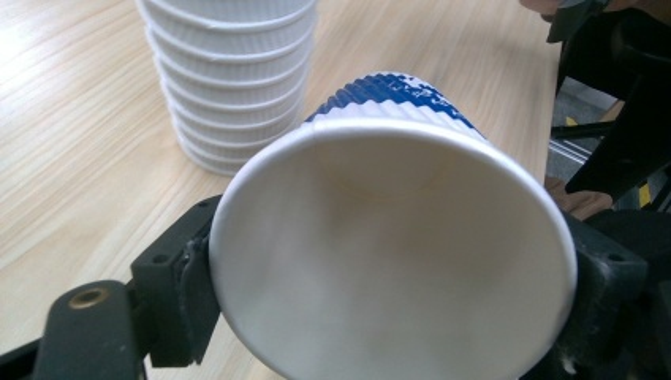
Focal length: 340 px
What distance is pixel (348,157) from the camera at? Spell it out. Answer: thirteen centimetres
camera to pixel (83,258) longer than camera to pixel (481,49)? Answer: no
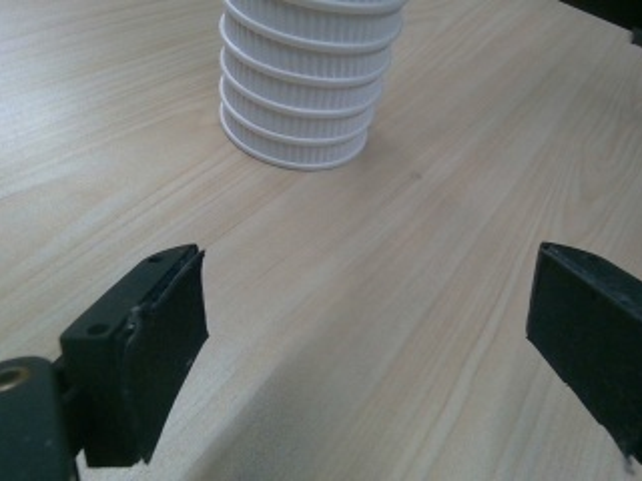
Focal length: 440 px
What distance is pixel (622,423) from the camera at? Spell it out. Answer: seven centimetres
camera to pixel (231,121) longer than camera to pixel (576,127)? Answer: no
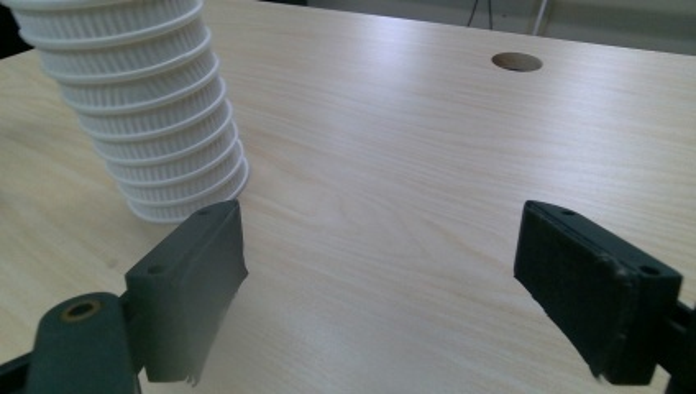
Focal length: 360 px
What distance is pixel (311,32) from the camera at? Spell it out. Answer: forty-five centimetres
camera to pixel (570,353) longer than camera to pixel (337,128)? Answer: no
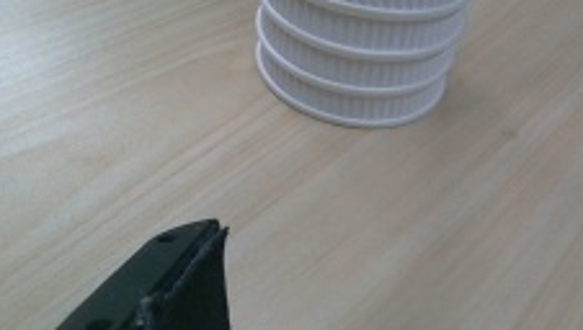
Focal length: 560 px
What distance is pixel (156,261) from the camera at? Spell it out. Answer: eight centimetres
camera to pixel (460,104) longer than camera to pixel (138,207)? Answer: yes
